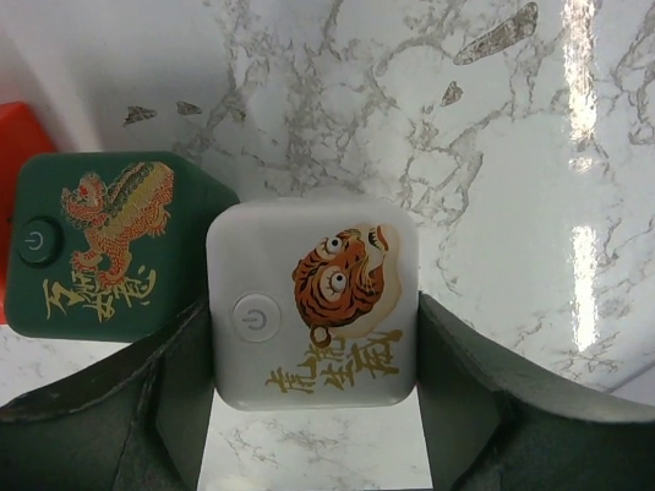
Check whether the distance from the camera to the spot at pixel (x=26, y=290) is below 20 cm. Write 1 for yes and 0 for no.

1

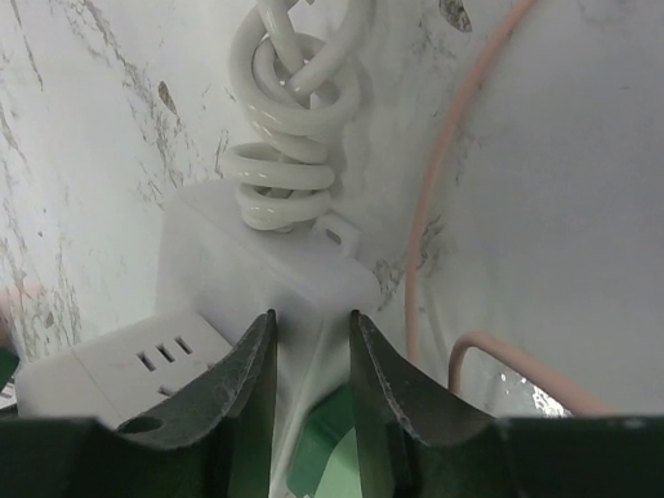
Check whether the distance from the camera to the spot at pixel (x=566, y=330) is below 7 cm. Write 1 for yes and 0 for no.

0

